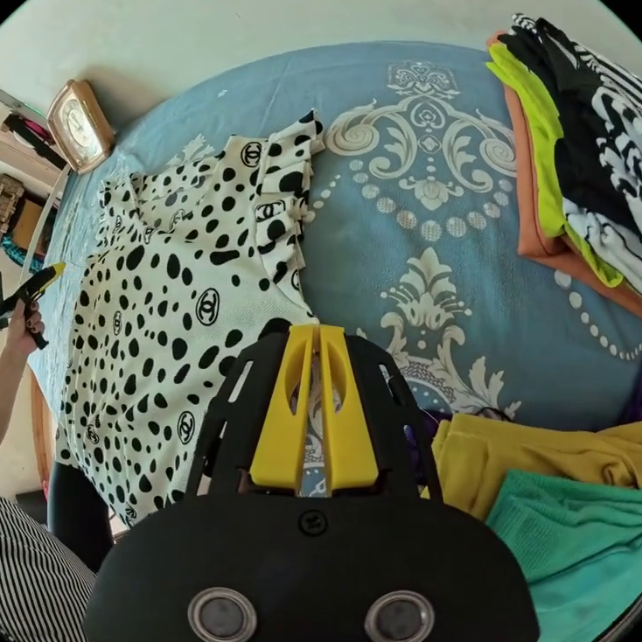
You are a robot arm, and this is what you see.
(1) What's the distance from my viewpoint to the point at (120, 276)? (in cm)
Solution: 36.8 cm
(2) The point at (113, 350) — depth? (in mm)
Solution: 344 mm
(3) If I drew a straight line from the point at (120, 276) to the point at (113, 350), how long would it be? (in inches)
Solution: 5.5 in
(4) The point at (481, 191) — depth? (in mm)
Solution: 218 mm
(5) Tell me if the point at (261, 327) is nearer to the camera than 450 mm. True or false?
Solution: True
